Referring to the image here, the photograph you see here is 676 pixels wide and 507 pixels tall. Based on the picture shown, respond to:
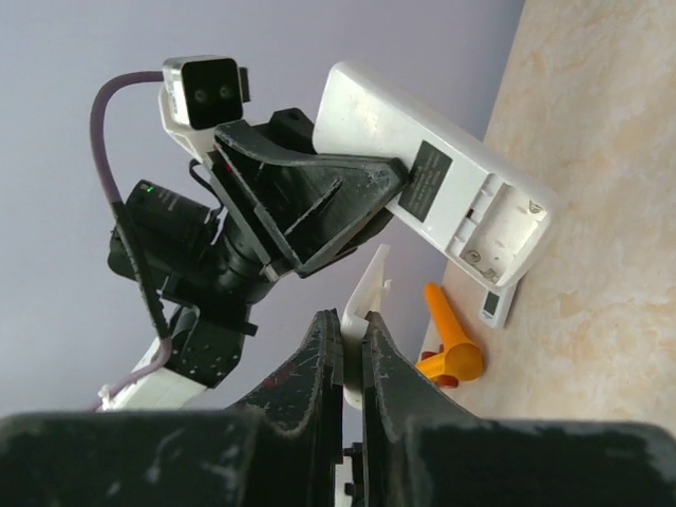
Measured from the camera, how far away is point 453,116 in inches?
31.22

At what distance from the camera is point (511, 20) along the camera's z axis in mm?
774

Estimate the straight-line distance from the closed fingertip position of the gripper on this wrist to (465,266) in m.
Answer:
0.085

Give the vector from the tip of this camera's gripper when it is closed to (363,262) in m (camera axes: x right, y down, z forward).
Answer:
(0.042, -0.005, 0.665)

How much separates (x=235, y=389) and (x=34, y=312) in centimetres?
34.6

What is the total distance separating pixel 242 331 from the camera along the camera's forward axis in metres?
0.356

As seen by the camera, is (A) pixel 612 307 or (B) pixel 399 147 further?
(A) pixel 612 307

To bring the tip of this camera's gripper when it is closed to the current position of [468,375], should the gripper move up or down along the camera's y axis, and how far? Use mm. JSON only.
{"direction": "down", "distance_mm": 136}

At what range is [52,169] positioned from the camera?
0.722m

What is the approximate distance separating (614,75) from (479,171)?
39.2cm

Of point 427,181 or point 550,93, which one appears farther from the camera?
point 550,93

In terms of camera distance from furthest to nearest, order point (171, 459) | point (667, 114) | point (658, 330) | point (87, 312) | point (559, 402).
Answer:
point (87, 312) → point (559, 402) → point (667, 114) → point (658, 330) → point (171, 459)

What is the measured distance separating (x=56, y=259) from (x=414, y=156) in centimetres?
72.3

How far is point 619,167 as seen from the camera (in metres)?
0.429

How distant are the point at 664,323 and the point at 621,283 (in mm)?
58

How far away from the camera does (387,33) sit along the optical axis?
0.752 meters

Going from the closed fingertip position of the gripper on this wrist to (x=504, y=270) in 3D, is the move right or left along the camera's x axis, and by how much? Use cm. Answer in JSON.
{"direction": "right", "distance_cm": 7.0}

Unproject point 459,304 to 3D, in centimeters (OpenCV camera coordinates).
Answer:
(18.7, 7.8, 68.9)

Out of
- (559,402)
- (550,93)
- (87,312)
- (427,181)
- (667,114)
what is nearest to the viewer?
(427,181)

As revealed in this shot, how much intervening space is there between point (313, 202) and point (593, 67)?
1.438ft

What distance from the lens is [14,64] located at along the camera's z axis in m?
0.690

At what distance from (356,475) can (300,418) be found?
1.675ft

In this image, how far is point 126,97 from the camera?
71.8 cm

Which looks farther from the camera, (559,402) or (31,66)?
(31,66)

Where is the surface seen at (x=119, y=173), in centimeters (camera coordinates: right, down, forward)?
(-34.2, -12.5, 73.7)

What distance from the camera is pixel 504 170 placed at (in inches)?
7.42

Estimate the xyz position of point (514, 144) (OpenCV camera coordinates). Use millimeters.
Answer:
(253, -156, 638)
